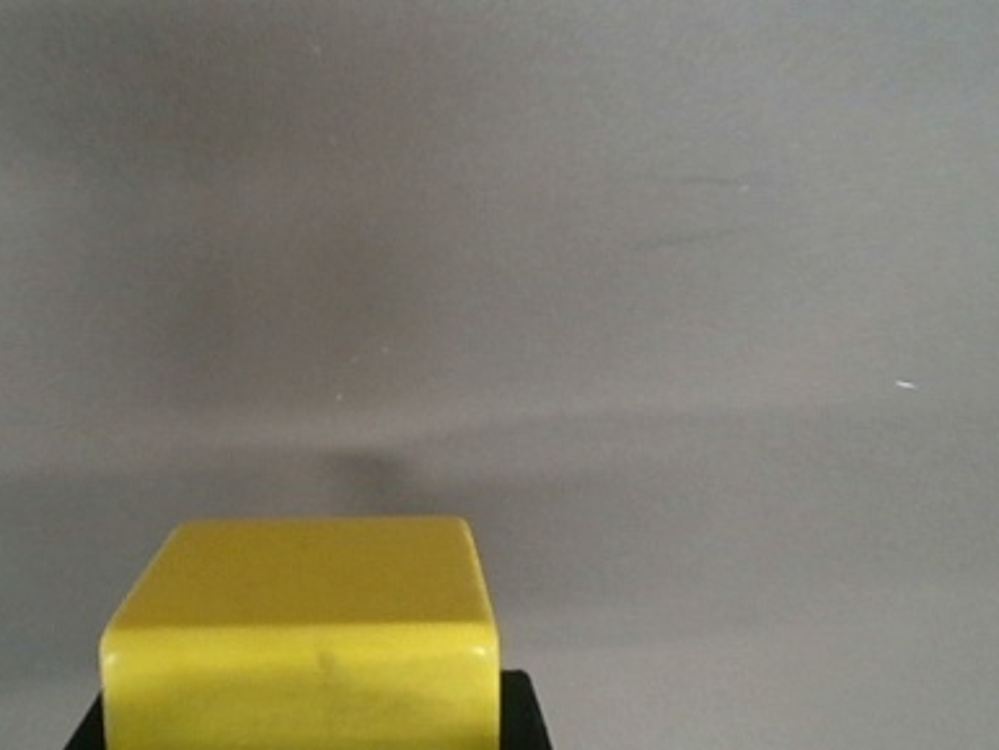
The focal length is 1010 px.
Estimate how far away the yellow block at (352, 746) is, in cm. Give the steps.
True size ≈ 4.7 cm
Edges: (109, 746), (495, 746)
Size in the image = 495 − 109 = 386 px
Distance from the camera = focal length × true size / size in the image = 1010 × 4.7 / 386 = 12.3 cm
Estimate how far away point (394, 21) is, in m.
0.162
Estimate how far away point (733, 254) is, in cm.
17.7
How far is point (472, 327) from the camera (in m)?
0.183
